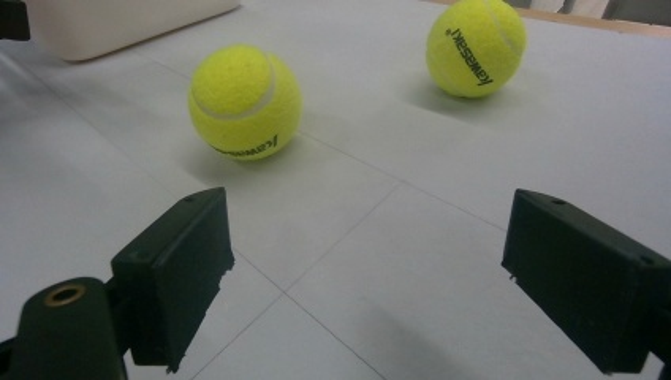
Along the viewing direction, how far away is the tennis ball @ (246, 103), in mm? 180 mm
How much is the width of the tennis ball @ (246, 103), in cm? 6.2 cm
